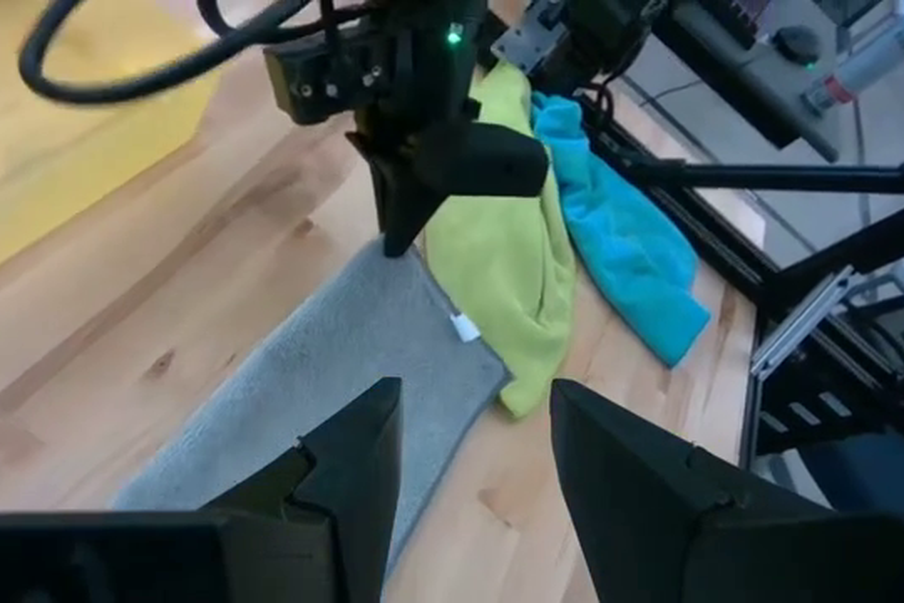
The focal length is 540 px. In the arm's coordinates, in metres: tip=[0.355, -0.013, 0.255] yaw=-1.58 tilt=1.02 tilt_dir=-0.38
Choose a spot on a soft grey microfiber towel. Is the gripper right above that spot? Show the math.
Soft grey microfiber towel: at (369, 332)
Spot straight below the gripper: (222, 558)
Error right in the image ≈ 0.068 m
Error up in the image ≈ 0.149 m
Image right, in the arm's axes = (cos(yaw), sin(yaw)) = (cos(-1.58), sin(-1.58)) = (-0.009, -1.000)
Image up, in the arm's axes = (-sin(yaw), cos(yaw)) = (1.000, -0.009)
Move = error right × image right + error up × image up = 0.068 × (-0.009, -1.000) + 0.149 × (1.000, -0.009) = (0.148, -0.069) m
New position = tip + move = (0.355, -0.013) + (0.148, -0.069) = (0.503, -0.082) m
Length of the move = √(0.148² + (-0.069)²) = 0.163 m
Lined up (within 0.02 m)? 0.163 ≥ 0.02, so no
